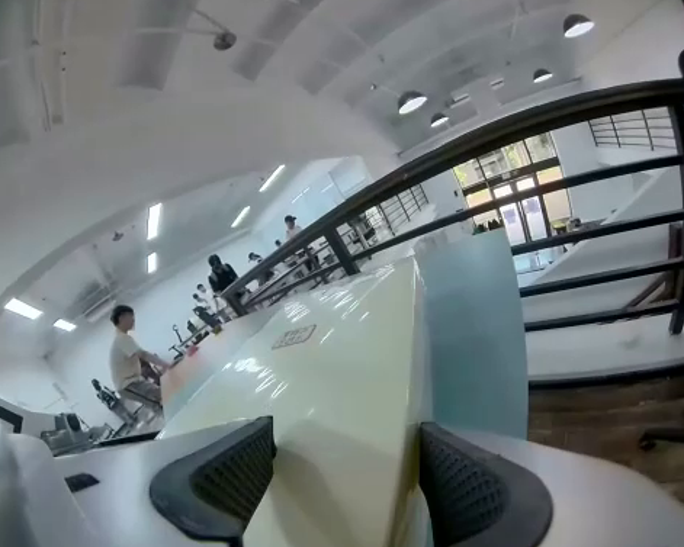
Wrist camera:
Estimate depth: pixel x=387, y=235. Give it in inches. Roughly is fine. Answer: 185in.
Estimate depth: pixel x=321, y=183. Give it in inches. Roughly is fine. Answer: 217in.
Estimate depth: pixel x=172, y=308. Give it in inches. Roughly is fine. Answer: 186in.
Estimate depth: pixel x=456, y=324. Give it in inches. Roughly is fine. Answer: 11in.
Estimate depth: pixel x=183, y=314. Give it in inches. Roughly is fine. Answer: 191in.
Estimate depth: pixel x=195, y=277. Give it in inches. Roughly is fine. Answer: 208in.
